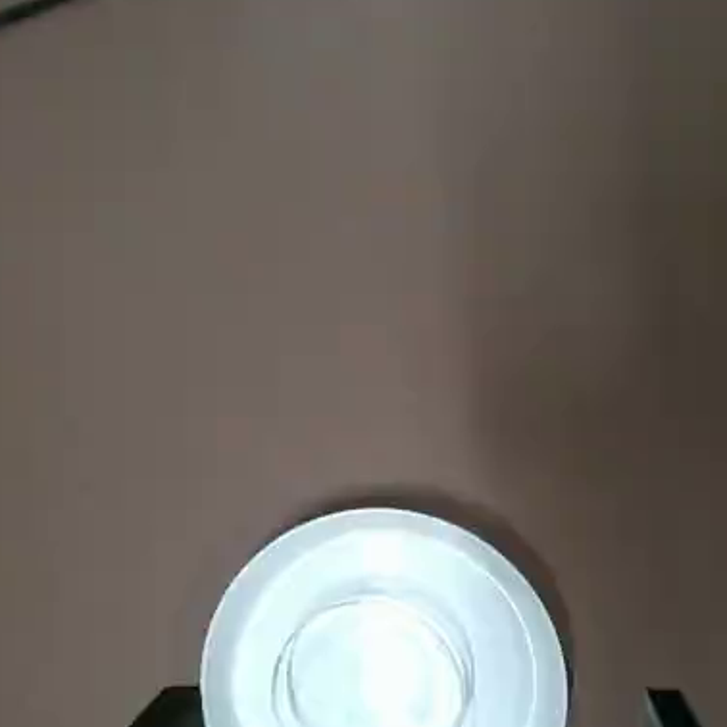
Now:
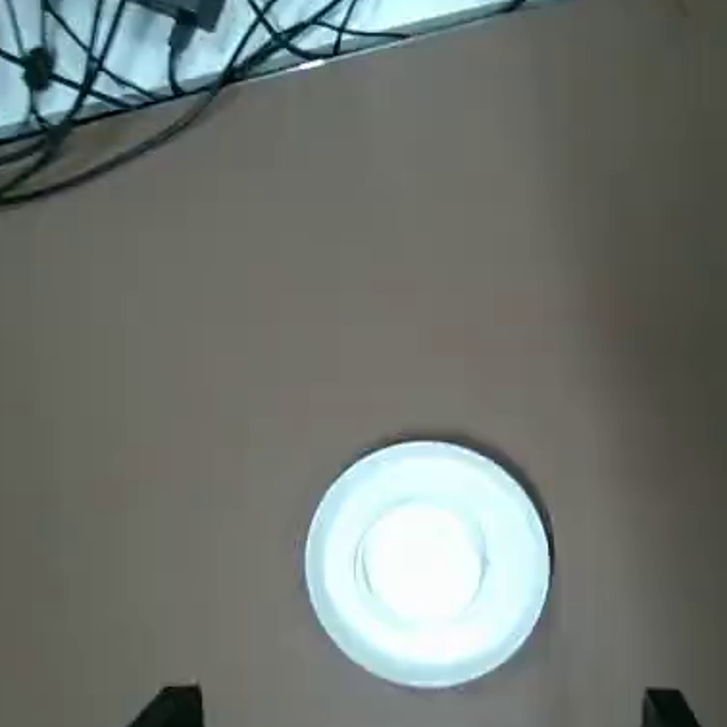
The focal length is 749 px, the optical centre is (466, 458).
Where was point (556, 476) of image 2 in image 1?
[583, 567]
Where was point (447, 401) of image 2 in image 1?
[424, 447]
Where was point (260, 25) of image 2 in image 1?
out of view
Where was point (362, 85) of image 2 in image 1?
out of view
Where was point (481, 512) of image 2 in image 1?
[468, 615]
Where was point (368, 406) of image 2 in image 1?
[305, 449]
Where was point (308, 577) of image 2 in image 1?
[205, 701]
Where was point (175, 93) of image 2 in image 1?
out of view
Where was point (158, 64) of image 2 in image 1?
out of view
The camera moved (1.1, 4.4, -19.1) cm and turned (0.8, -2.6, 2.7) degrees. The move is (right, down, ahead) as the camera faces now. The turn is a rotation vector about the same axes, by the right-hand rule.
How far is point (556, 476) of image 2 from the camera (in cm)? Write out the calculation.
Same point in image 1: (583, 567)
Lens distortion: small
Without the rotation = (583, 567) rotated by (-0.8, 2.6, -2.7) degrees = (624, 572)
Shift in y = 572 - 476 = 96 px
Pixels from centre = 572 - 458 = 114 px
Depth = (focal length × move down - pixels from centre × move ahead) / shift = (749 × 4.4 - 114 × (-19.1)) / 96 = (3295.6 - (-2177.4)) / 96 = 5473 / 96 = 57.0 cm
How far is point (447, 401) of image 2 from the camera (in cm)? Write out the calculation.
Same point in image 1: (424, 447)
Lens distortion: small
Without the rotation = (424, 447) rotated by (-0.8, 2.6, -2.7) degrees = (458, 459)
Shift in y = 459 - 401 = 58 px
Pixels from centre = 459 - 458 = 1 px
Depth = (focal length × move down - pixels from centre × move ahead) / shift = (749 × 4.4 - 1 × (-19.1)) / 58 = (3295.6 - (-19.1)) / 58 = 3314.7 / 58 = 57.1 cm
